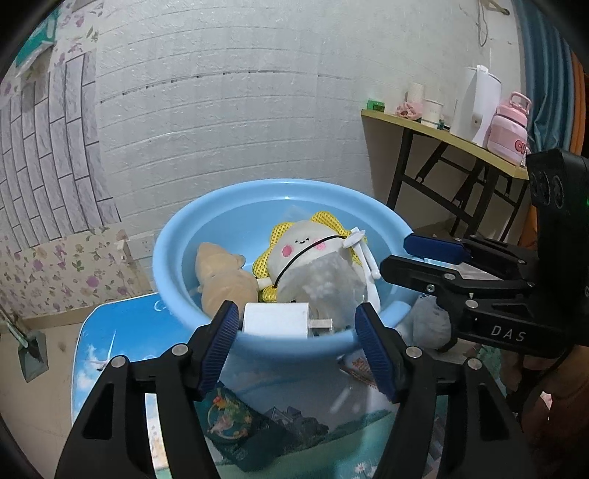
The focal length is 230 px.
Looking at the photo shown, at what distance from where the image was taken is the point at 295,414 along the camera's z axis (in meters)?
0.153

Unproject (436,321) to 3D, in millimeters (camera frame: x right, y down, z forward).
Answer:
(150, 80, 198)

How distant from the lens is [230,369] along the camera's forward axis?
0.605 ft

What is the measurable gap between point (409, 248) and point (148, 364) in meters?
0.197

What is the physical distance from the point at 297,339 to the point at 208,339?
5.2cm

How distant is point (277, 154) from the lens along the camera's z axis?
70.2cm

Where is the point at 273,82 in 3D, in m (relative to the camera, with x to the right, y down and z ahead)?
(-0.065, -0.495, 0.547)

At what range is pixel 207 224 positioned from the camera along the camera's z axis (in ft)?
0.841

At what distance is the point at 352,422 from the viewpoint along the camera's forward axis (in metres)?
0.145

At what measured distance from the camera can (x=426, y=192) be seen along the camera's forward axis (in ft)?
2.341

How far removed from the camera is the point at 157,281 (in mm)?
143

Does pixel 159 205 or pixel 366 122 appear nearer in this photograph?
pixel 159 205

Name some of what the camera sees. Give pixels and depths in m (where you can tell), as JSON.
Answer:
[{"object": "white charger", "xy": [276, 319], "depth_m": 0.128}, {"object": "worktop", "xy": [110, 354]}, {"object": "blue basin", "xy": [280, 341], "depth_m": 0.114}, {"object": "dark card", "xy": [236, 424], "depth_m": 0.135}]

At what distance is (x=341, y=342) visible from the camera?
0.377ft

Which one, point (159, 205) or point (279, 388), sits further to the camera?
point (159, 205)

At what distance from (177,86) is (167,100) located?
0.163ft

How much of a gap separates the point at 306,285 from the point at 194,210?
166 mm

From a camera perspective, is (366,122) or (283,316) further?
(366,122)
